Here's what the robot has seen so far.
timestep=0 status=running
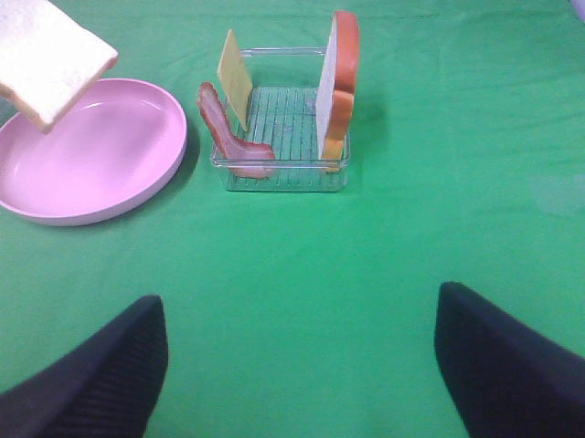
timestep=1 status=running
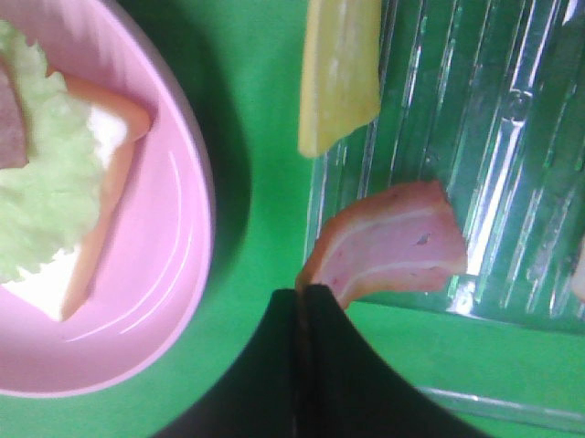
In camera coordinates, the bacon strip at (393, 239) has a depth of 17 cm.
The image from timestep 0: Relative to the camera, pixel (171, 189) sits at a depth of 47 cm.
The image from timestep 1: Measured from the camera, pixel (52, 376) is 22 cm away.
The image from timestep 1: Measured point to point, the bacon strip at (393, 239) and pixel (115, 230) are 12 cm apart.
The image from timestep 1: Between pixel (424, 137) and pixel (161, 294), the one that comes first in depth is pixel (424, 137).
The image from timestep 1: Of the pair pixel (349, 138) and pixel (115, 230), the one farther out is pixel (115, 230).
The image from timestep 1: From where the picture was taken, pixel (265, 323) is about 10 cm away.
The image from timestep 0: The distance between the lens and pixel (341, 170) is 45 cm.
